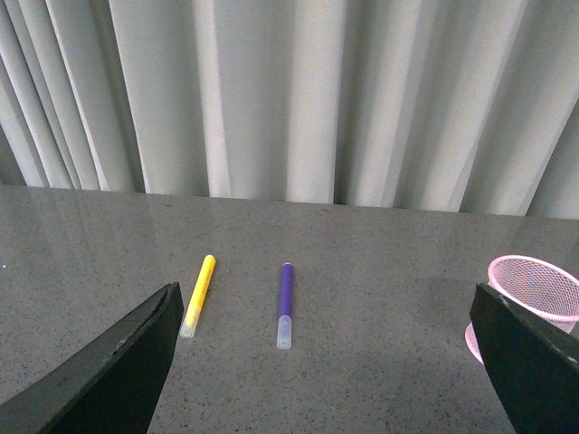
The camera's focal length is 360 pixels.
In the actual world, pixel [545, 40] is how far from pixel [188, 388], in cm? About 68.6 cm
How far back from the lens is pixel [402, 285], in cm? About 49.0 cm
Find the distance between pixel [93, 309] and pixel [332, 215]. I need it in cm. About 39.8 cm
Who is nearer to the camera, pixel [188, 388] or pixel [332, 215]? Pixel [188, 388]
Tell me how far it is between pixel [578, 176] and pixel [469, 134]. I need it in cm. About 24.3 cm
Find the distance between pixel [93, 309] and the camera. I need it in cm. About 43.0 cm
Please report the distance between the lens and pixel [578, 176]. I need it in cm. About 65.2 cm
